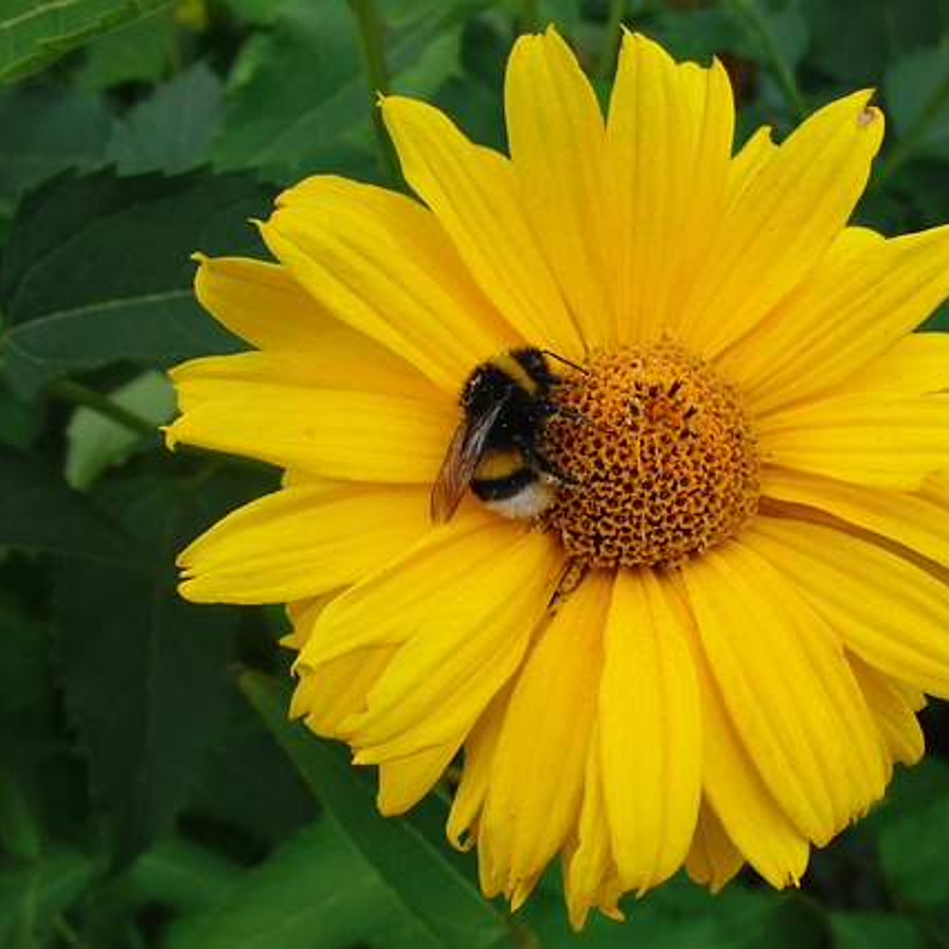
Determine the distance from the flower petal at pixel (545,741) to the flower head at pixel (654,458). [centimetres] Digits only.
3.1
How much distance separates the camera from the flower head at pixel (654,458) (centimetres)? Digits only.
18.2
Compute the depth of the bee in camera coordinates. [centimetres] Digits only.
17.4
Depth check: which is nearer the camera, the spot at (132,703) or the flower petal at pixel (545,741)?
flower petal at pixel (545,741)
